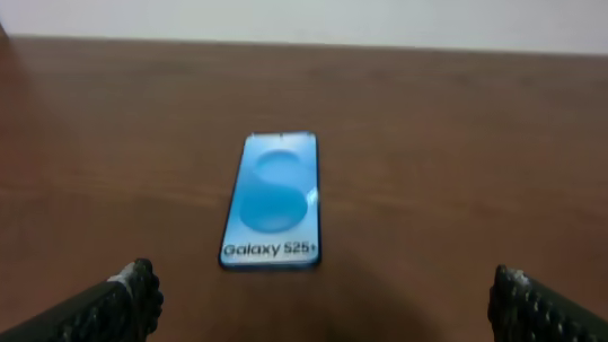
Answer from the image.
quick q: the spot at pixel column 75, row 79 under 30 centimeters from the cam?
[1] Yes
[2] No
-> 2
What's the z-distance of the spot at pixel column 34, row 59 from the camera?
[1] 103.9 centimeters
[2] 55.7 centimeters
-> 2
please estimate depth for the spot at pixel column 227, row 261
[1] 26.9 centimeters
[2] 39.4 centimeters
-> 1
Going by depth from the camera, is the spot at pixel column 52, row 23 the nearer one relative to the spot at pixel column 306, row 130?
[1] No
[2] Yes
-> 1
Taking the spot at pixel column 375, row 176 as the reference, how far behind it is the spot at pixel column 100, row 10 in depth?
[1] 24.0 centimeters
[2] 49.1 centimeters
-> 1
